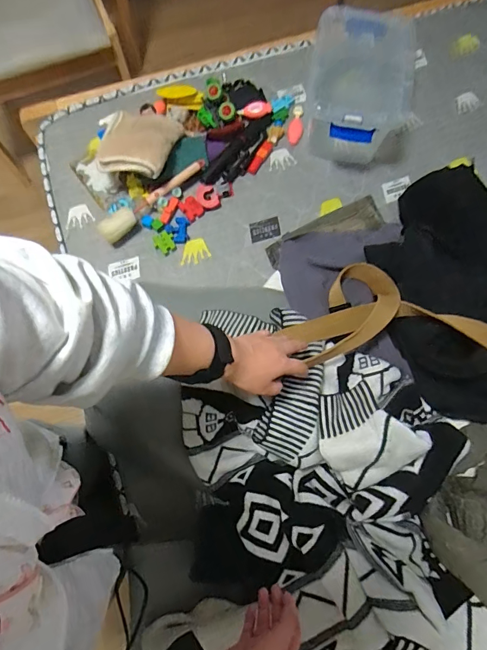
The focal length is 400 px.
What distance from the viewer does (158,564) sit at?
64.7cm

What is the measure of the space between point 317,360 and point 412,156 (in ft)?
1.96

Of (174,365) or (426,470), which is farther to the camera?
(426,470)

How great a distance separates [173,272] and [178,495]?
1.470 ft

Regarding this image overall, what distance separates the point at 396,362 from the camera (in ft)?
2.13

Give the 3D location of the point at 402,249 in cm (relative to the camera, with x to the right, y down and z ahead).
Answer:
(27.2, -13.0, 69.0)

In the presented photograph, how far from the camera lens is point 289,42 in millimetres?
1019

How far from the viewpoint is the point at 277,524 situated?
0.63 meters

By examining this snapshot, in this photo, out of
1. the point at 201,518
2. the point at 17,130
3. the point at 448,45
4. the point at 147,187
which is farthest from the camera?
the point at 17,130

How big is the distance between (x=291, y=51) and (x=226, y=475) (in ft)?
3.22

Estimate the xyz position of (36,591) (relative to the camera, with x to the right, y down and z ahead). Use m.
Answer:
(-0.113, 0.145, 0.217)

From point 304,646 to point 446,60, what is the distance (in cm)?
121.9

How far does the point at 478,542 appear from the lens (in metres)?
0.53

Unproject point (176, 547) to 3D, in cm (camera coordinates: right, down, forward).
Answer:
(-11.1, 36.7, 66.0)

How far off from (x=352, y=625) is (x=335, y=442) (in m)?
0.24

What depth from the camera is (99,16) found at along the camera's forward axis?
1.08 m

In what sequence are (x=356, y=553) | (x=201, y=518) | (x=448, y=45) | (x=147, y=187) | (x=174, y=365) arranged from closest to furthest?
(x=174, y=365), (x=356, y=553), (x=201, y=518), (x=147, y=187), (x=448, y=45)

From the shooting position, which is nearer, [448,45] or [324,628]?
[324,628]

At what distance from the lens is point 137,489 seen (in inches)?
30.38

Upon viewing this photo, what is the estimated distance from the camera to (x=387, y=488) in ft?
1.86

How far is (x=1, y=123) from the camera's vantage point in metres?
1.49

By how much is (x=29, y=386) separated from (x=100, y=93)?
37.50 inches

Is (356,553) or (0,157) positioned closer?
(356,553)
